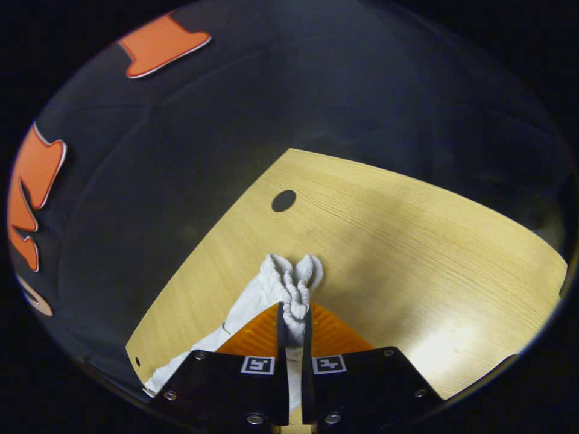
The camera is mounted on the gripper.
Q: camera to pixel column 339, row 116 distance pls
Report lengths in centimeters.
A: 47.4 cm
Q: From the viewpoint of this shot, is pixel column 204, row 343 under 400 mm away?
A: yes
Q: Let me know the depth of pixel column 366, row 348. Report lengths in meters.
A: 0.073 m
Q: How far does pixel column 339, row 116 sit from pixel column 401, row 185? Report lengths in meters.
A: 0.349 m
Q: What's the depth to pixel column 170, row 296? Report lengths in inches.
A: 14.2 in
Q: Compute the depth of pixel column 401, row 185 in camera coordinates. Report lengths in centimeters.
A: 25.9 cm
